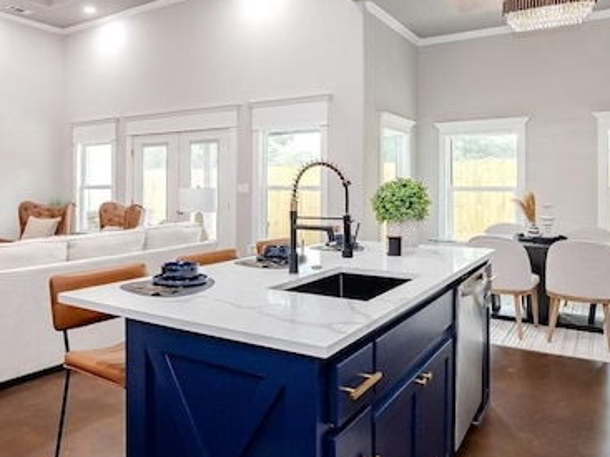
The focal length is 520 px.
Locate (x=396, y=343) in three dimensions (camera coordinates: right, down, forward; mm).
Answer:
(292, 370, 1735)

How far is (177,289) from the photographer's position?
6.02 feet

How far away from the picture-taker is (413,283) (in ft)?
6.73

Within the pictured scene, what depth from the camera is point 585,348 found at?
4.50 meters

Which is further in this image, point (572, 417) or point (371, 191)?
point (371, 191)

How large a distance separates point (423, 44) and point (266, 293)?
20.8 ft

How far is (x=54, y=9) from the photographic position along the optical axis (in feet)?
23.8

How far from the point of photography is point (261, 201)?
644 centimetres

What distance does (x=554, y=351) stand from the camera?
174 inches

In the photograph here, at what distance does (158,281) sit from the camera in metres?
1.88

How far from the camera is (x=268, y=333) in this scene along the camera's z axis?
1.36 metres

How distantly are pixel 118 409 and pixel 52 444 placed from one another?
0.47 metres

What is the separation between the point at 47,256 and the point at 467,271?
109 inches

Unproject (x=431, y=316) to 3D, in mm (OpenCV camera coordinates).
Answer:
(486, 339, 2080)

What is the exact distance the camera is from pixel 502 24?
261 inches

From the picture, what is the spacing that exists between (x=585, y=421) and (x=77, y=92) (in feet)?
26.5

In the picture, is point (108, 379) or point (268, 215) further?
point (268, 215)

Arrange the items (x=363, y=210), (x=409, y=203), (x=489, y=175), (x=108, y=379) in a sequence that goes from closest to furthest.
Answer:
(x=108, y=379) → (x=409, y=203) → (x=363, y=210) → (x=489, y=175)

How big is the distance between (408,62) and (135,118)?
13.0 ft

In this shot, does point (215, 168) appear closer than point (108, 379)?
No

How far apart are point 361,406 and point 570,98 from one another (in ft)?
20.2

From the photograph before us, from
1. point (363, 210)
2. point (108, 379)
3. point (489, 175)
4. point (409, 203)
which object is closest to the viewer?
point (108, 379)

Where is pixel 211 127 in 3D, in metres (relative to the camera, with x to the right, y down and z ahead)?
(-1.24, -1.34, 6.67)
